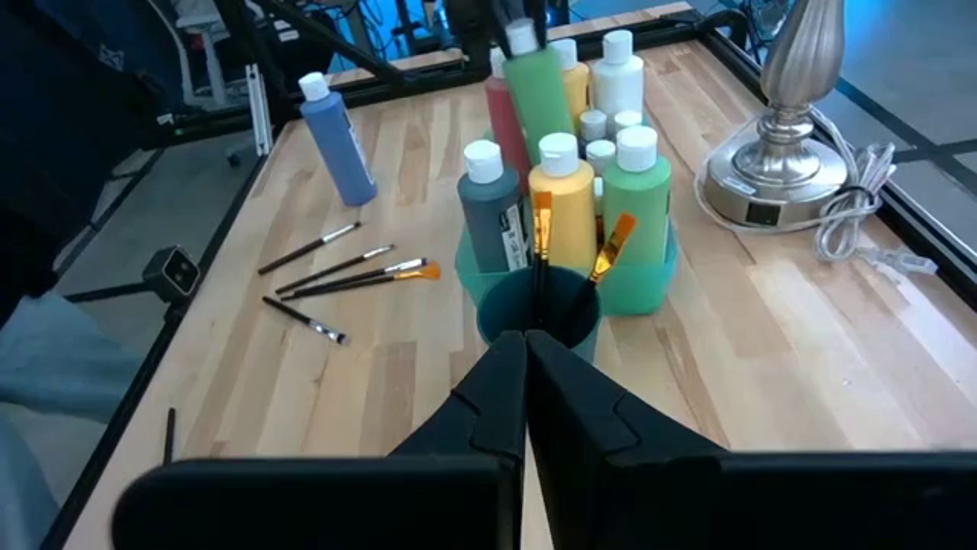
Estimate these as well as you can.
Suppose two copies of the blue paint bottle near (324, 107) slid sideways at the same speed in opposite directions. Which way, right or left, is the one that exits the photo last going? right
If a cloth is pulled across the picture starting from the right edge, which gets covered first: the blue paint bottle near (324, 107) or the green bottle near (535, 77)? the green bottle
